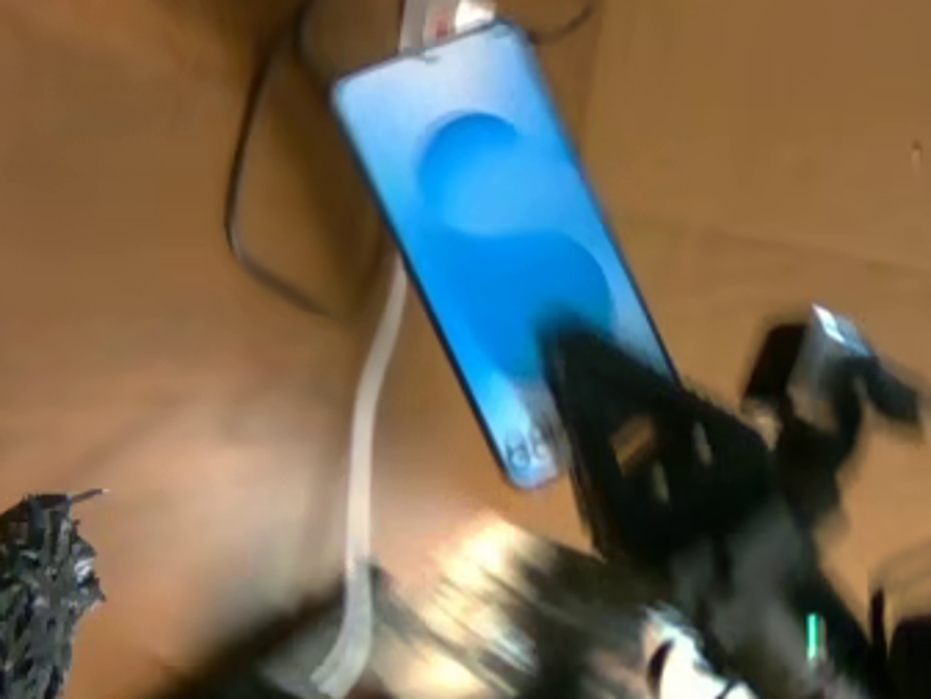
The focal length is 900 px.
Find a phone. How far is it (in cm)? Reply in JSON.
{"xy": [448, 114], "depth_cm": 29.6}
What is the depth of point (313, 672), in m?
0.714
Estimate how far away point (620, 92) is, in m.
1.004
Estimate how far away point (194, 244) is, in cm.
49.4
